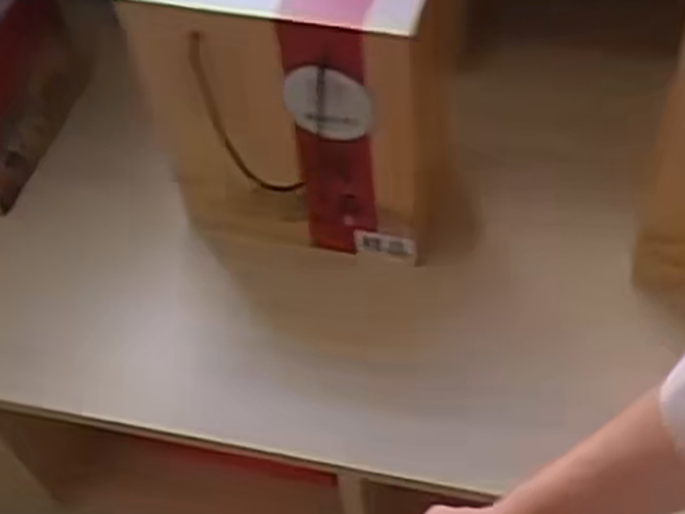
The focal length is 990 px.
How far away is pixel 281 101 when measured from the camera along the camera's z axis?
104.5cm

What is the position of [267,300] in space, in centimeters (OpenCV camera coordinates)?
(-9.6, 5.8, 127.1)

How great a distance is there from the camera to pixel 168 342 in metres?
1.212

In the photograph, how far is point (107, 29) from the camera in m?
1.466

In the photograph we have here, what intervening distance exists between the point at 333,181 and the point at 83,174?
0.386 m

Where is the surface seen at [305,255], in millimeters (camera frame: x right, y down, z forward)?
(-47, 0, 1265)

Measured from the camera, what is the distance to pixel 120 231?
1271 mm

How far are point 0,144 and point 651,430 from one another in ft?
3.370

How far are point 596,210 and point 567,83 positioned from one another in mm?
354

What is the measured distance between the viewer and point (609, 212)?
4.098 ft

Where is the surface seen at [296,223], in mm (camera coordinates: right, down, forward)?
(-56, -39, 1197)

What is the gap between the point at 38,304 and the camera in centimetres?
120.2

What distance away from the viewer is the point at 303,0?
1.084 meters

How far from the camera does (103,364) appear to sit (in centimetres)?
118.8

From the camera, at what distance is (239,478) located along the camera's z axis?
3.906 feet
